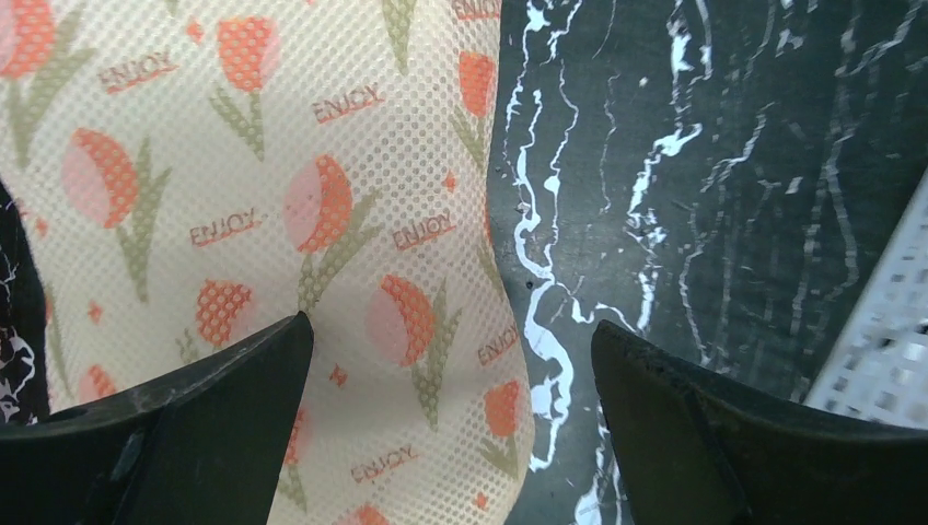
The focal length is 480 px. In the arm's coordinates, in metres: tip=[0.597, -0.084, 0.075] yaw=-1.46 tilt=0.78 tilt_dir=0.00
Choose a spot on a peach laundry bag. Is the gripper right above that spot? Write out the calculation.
Peach laundry bag: at (246, 139)
Going straight down, the gripper lands at: (447, 322)
Gap right in the picture: about -0.061 m
Gap up in the picture: about 0.058 m
Picture right, in the arm's axes = (cos(yaw), sin(yaw)) = (cos(-1.46), sin(-1.46)) = (0.111, -0.994)
Picture up, in the arm's axes = (-sin(yaw), cos(yaw)) = (0.994, 0.111)
Move = gap right * picture right + gap up * picture up = -0.061 * (0.111, -0.994) + 0.058 * (0.994, 0.111) = (0.051, 0.067) m
Goal = tip + move = (0.597, -0.084) + (0.051, 0.067) = (0.648, -0.017) m
Distance to move = sqrt(0.051^2 + 0.067^2) = 0.084 m
Lined up (within 0.02 m)? 0.084 >= 0.02, so no
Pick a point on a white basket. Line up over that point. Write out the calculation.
White basket: at (871, 383)
Going straight down, the gripper lands at: (447, 322)
Gap right in the picture: about 0.169 m
Gap up in the picture: about -0.031 m
Picture right, in the arm's axes = (cos(yaw), sin(yaw)) = (cos(-1.46), sin(-1.46)) = (0.111, -0.994)
Picture up, in the arm's axes = (-sin(yaw), cos(yaw)) = (0.994, 0.111)
Move = gap right * picture right + gap up * picture up = 0.169 * (0.111, -0.994) + (-0.031) * (0.994, 0.111) = (-0.012, -0.171) m
Goal = tip + move = (0.597, -0.084) + (-0.012, -0.171) = (0.585, -0.255) m
Distance to move = sqrt((-0.012)^2 + (-0.171)^2) = 0.171 m
Lined up to begin with (within 0.02 m)? 0.171 >= 0.02, so no
